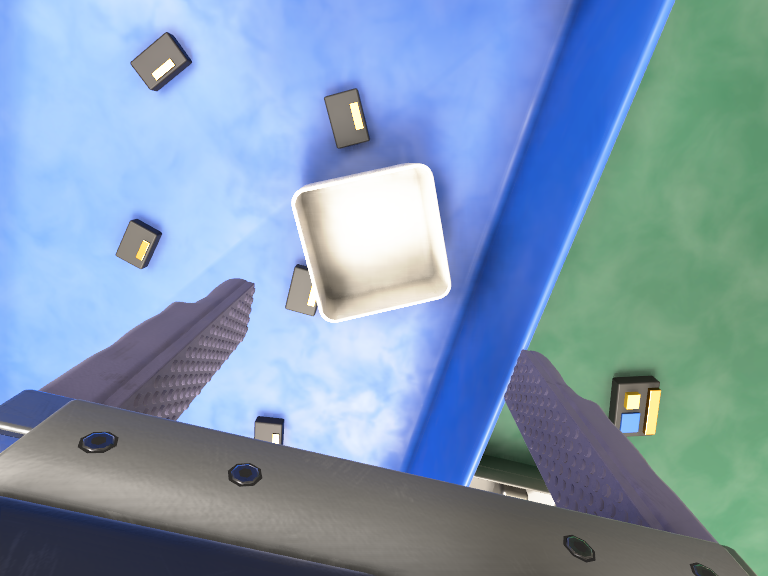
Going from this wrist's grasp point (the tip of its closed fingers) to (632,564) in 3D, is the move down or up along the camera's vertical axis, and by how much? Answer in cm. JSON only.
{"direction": "down", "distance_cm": 1.8}

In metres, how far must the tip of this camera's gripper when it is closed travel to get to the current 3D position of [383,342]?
0.18

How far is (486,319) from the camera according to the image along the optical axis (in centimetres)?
29.6

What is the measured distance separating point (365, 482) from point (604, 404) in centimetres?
37.9

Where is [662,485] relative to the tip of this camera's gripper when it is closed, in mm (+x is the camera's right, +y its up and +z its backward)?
(68, -26, 75)

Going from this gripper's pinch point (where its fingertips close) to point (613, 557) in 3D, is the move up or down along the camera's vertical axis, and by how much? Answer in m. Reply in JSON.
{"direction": "down", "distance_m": 0.018}

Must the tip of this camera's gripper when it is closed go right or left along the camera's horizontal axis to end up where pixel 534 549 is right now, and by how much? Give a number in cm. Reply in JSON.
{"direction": "right", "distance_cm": 2.2}

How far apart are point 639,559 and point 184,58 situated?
345 millimetres

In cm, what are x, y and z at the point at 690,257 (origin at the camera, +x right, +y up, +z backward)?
(23.8, 2.4, -34.7)

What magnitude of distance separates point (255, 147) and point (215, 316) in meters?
0.22

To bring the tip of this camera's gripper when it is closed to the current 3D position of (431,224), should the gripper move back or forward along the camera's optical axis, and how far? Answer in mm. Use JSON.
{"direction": "forward", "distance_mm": 126}

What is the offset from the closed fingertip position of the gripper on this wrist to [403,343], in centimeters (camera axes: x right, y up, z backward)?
(1.6, -2.3, -18.2)

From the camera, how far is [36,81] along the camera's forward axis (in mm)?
312

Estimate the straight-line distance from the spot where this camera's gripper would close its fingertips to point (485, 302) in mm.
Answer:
143

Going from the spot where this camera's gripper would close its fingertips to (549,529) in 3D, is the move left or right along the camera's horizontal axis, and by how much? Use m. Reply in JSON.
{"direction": "right", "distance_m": 0.026}

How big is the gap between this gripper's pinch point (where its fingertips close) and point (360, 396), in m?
0.21

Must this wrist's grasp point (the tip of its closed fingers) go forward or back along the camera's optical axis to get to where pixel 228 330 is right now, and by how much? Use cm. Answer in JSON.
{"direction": "back", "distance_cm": 3.1}

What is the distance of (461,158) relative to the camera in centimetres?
32.3

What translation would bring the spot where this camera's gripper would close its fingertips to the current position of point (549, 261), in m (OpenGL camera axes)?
(0.083, 0.036, -0.039)

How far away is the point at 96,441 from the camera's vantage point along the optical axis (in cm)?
6.2
